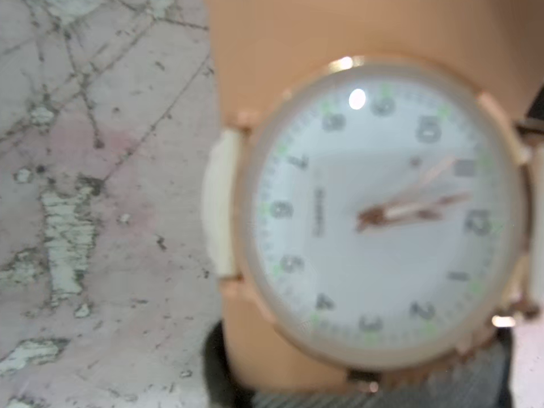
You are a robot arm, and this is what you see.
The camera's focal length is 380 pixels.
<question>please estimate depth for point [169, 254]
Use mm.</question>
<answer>134 mm</answer>
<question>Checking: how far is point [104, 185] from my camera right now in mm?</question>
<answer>131 mm</answer>
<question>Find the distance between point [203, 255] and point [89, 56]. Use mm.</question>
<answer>64 mm</answer>
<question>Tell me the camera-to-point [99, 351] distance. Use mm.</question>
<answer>133 mm</answer>
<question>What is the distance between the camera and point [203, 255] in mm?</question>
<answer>134 mm</answer>
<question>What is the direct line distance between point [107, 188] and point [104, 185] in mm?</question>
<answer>1 mm</answer>
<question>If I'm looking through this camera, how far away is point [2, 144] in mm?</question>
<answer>128 mm</answer>
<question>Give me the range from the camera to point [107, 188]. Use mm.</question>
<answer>131 mm</answer>
